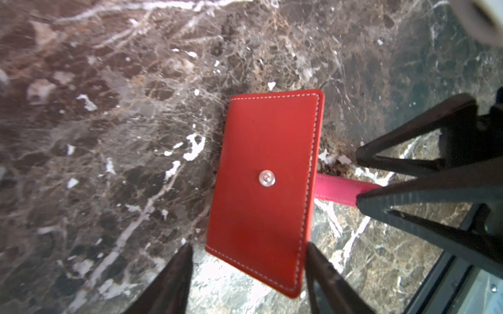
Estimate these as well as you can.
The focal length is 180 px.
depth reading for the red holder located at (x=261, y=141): 4 in
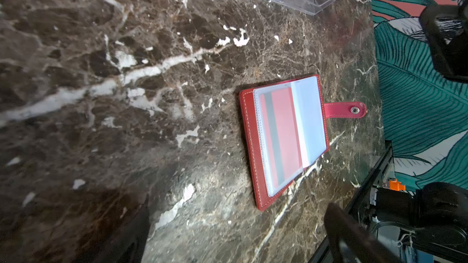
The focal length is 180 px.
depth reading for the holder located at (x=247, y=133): 6 in
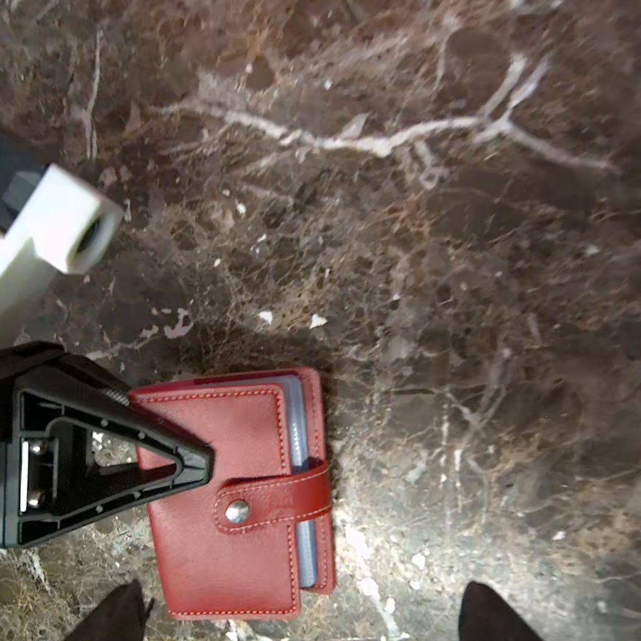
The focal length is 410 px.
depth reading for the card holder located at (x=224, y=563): 7 in
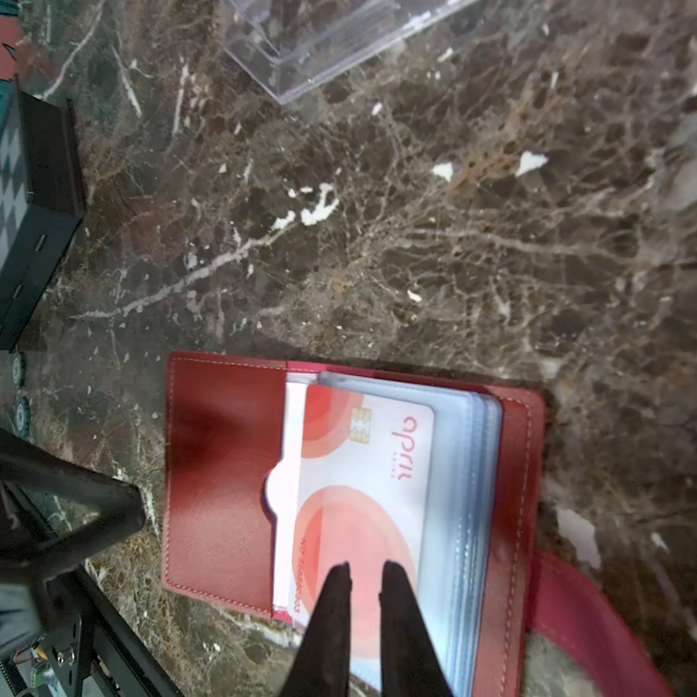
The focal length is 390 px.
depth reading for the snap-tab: 4 in
